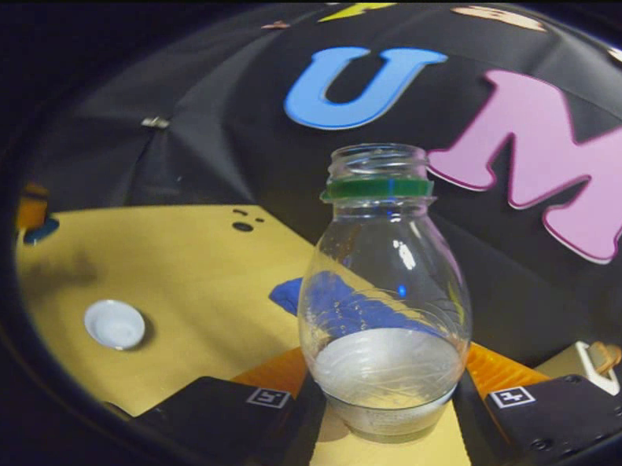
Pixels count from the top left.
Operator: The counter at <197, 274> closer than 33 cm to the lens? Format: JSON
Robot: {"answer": false}
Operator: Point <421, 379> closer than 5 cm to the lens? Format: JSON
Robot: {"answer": false}
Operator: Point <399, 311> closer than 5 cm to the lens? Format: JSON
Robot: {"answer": false}
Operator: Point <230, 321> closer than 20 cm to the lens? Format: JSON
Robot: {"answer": false}
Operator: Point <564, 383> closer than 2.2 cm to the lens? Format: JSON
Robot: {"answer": false}
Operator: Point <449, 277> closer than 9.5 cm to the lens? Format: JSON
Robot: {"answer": true}
